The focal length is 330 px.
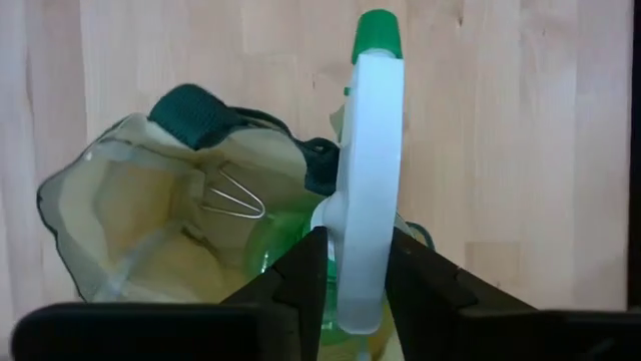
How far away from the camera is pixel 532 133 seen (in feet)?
0.917

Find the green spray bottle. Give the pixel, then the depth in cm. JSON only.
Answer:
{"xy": [366, 119], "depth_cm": 9.0}

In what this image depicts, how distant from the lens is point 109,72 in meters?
0.283

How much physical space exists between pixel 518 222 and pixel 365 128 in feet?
0.836

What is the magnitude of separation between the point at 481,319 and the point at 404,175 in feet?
0.779

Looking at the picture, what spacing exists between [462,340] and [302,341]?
29 millimetres

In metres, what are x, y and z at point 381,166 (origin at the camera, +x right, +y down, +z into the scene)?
(0.016, -0.005, 0.090)

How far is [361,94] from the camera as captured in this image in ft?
0.297

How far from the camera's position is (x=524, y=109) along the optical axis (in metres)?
0.279

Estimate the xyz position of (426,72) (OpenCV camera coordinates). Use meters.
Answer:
(0.088, -0.096, 0.278)

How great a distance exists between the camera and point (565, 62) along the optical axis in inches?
10.89

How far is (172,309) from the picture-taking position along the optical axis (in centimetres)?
3.5

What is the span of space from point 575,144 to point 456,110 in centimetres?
10.9

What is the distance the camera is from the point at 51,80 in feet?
0.931

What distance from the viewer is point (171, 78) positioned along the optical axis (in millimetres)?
282
